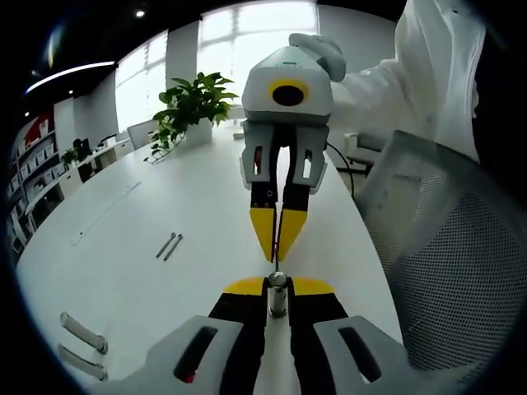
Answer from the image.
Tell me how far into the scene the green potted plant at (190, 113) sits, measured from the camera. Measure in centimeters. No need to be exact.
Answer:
63
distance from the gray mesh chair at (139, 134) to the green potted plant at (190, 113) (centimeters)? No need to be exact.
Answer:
105
